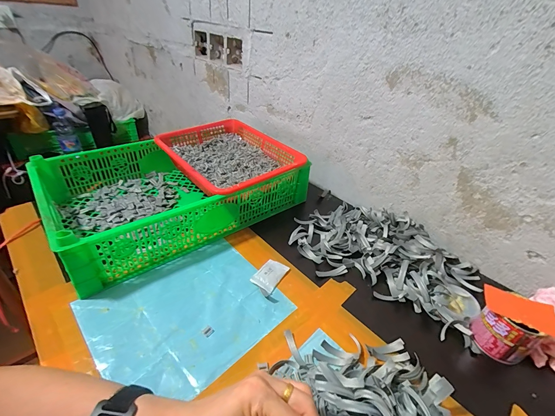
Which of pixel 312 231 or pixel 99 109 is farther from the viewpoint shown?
pixel 99 109

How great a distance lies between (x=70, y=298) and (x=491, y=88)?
0.69m

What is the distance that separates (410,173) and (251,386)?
18.70 inches

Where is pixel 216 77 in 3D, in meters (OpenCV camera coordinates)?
(-0.191, -0.407, 0.875)

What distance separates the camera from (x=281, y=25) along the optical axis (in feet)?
2.09

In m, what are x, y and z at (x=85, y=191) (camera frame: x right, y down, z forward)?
(-0.403, -0.034, 0.590)

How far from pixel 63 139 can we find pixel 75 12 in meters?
0.67

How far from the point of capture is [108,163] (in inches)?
23.30

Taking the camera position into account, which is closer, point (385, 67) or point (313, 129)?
point (385, 67)

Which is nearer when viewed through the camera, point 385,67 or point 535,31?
point 535,31

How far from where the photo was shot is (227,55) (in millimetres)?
829

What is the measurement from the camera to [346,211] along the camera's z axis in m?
0.64

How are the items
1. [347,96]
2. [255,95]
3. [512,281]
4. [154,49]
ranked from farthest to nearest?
1. [154,49]
2. [255,95]
3. [347,96]
4. [512,281]

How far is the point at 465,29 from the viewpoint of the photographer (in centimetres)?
41.5

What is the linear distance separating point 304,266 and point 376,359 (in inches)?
7.16

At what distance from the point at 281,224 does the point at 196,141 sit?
315mm

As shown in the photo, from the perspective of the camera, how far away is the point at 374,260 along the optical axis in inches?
19.70

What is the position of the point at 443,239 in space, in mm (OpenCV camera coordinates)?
(323, 61, 546)

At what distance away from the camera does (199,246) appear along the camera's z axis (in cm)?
51.9

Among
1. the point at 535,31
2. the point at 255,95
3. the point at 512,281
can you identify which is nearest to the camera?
the point at 535,31

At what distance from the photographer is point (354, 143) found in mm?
612

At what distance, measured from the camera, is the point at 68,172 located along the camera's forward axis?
554 mm

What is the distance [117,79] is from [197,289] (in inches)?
58.25
